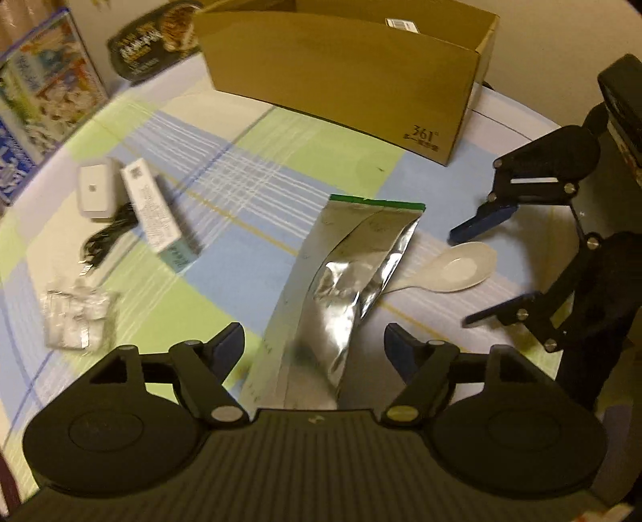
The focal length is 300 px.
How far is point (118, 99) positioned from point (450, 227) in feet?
1.834

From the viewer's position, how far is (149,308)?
0.720 ft

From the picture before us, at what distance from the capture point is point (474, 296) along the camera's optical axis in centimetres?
20.5

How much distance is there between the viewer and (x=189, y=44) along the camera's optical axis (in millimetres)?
423

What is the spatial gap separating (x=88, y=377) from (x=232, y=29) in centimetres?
34.1

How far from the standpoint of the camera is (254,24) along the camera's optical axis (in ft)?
0.766

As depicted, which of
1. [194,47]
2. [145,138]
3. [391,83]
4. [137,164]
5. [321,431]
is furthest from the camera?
[194,47]

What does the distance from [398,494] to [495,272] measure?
22.2 cm

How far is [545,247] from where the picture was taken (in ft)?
0.716

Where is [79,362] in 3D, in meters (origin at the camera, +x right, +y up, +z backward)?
(-0.214, -0.097, -0.195)

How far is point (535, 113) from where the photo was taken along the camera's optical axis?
316mm

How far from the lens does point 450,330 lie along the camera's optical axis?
19.5 centimetres

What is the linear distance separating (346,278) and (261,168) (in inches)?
6.91

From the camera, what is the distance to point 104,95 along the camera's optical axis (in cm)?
38.4

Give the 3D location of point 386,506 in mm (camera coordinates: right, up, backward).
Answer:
(12, -41, -34)

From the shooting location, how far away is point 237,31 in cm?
25.2

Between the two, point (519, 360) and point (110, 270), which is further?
point (110, 270)

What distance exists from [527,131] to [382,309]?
31.9cm

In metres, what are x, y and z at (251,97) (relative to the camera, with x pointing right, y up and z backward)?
(-0.082, 0.203, -0.343)

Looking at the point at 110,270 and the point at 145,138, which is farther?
the point at 145,138

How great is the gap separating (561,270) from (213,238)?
32.0cm

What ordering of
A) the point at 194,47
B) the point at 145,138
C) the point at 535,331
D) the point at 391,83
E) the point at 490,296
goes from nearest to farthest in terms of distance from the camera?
the point at 535,331 < the point at 490,296 < the point at 391,83 < the point at 145,138 < the point at 194,47
